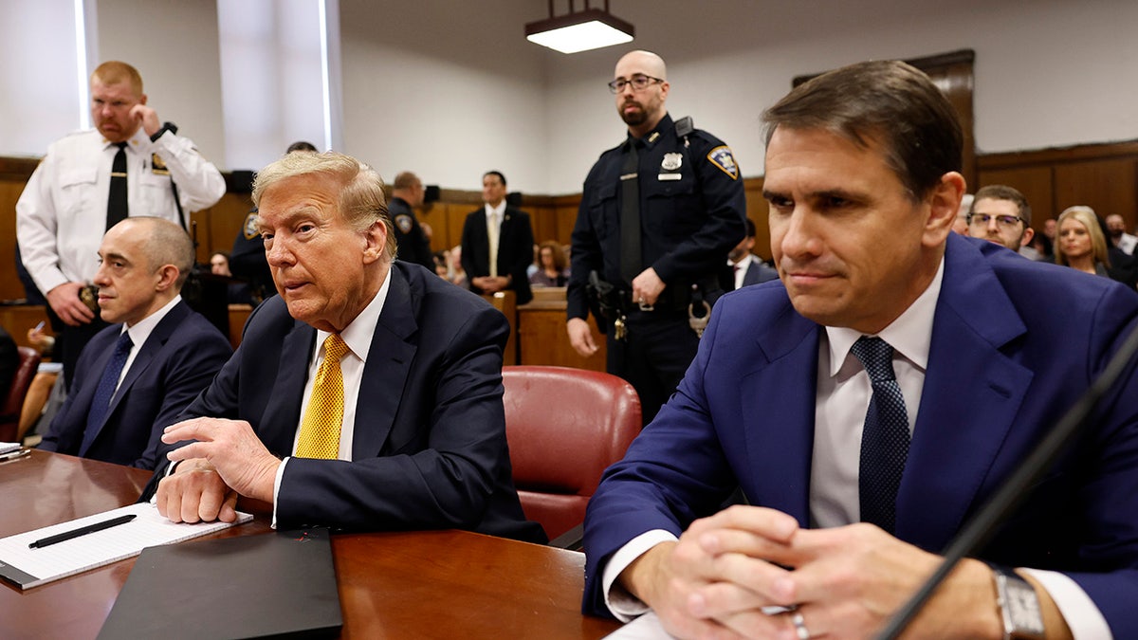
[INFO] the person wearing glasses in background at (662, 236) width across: 1.5 feet
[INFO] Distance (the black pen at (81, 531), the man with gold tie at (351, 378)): 1.5 feet
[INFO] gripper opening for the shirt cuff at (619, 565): 0.2 feet
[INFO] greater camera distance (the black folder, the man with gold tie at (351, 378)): the man with gold tie
